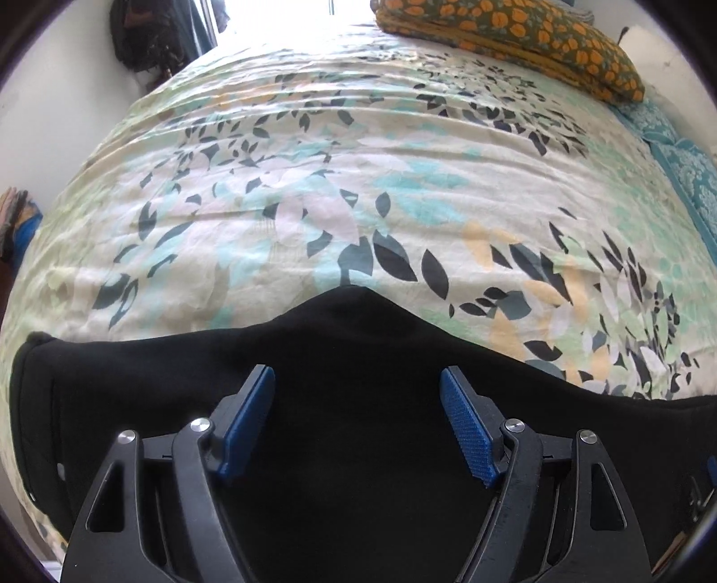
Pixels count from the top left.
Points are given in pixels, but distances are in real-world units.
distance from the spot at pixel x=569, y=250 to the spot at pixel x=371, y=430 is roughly 9 in
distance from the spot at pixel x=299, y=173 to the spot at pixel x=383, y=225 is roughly 4 in
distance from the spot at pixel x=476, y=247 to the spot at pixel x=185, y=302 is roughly 8 in
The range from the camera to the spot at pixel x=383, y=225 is 7 in.
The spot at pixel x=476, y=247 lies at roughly 7 in from the camera.
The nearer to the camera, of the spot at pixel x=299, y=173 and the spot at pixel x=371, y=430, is the spot at pixel x=371, y=430.
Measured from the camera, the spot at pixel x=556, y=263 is 7 in away.
